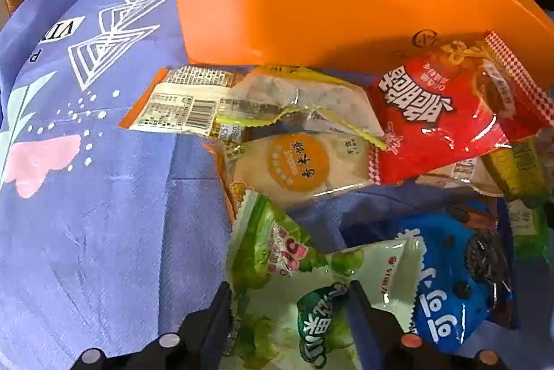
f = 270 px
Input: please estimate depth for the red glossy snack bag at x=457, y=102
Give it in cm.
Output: Its depth is about 11.0 cm.
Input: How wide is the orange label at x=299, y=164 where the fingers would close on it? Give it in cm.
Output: It's about 3.1 cm across.
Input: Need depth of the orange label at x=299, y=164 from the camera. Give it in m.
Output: I'd say 0.135 m.
